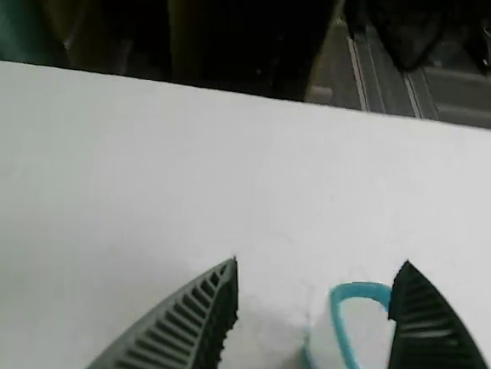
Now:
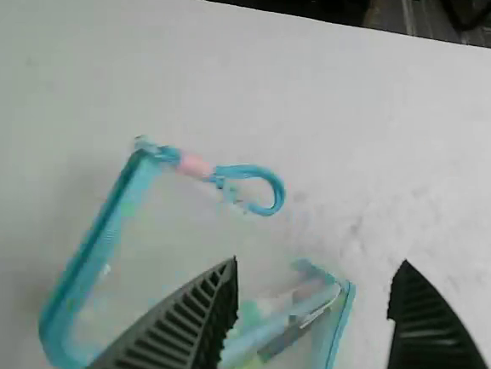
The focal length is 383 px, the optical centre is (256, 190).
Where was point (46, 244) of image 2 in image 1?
out of view
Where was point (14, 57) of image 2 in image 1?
out of view
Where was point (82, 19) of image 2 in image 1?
[23, 108]
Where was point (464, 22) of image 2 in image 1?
[406, 65]
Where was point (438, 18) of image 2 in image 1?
[382, 61]
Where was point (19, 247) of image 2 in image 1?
out of view
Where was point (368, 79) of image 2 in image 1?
[314, 159]
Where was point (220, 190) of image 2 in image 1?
hidden
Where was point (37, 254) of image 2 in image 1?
out of view
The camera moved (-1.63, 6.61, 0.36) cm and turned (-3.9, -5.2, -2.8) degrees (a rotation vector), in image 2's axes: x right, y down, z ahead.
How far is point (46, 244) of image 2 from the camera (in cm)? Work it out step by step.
Match in image 1: out of view, so can't triangulate
Depth ≈ 33.0 cm
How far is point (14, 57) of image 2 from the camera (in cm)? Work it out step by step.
Match in image 1: out of view, so can't triangulate
Depth ≈ 42.8 cm
